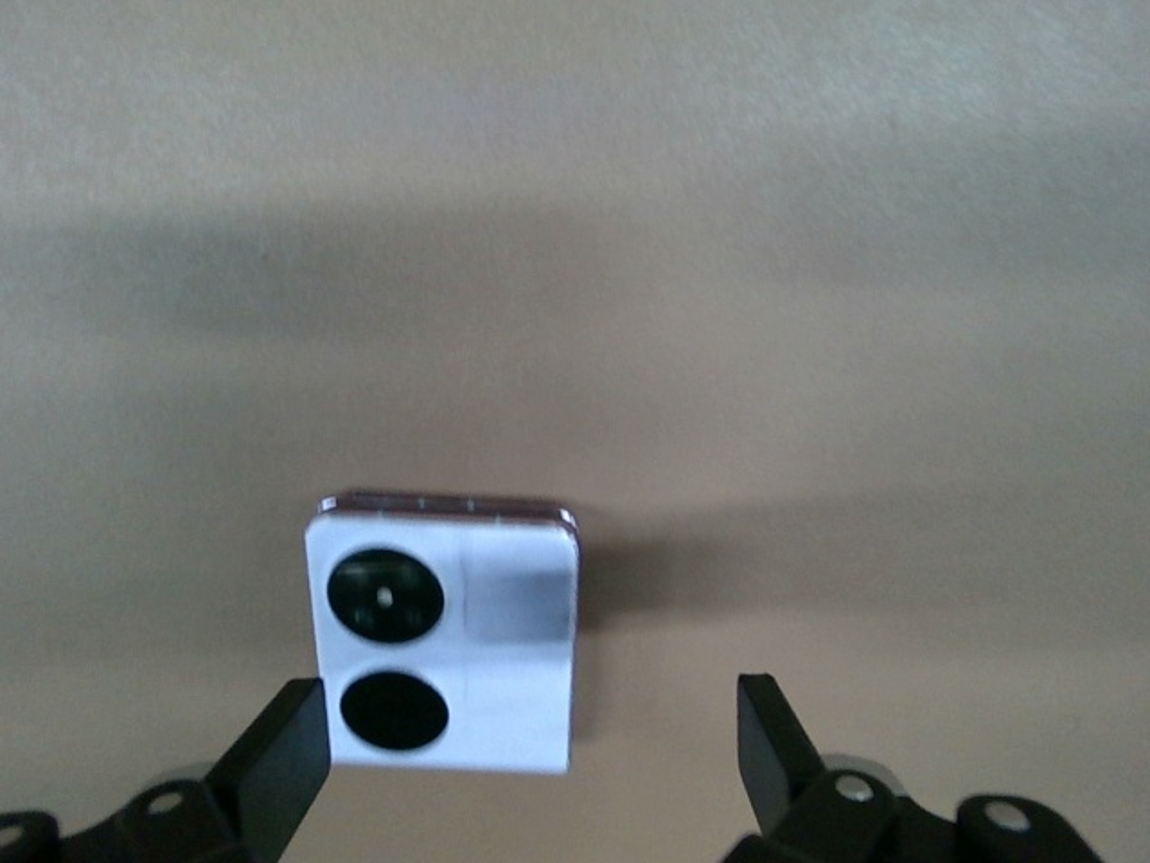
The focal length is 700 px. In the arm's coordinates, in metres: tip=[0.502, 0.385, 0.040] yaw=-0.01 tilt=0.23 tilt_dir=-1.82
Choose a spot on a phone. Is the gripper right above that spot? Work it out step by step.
Phone: at (448, 639)
Where the gripper would land: (542, 626)
Gap right in the image ≈ -0.026 m
Gap up in the image ≈ -0.003 m
Image right, in the arm's axes = (cos(yaw), sin(yaw)) = (cos(-0.01), sin(-0.01)) = (1.000, -0.010)
Image up, in the arm's axes = (-sin(yaw), cos(yaw)) = (0.010, 1.000)
Move = gap right × image right + gap up × image up = -0.026 × (1.000, -0.010) + (-0.003) × (0.010, 1.000) = (-0.026, -0.003) m
Target = tip + move = (0.502, 0.385) + (-0.026, -0.003) = (0.476, 0.382) m
Length of the move = √((-0.026)² + (-0.003)²) = 0.026 m
Lined up (within 0.02 m)? 0.026 ≥ 0.02, so no
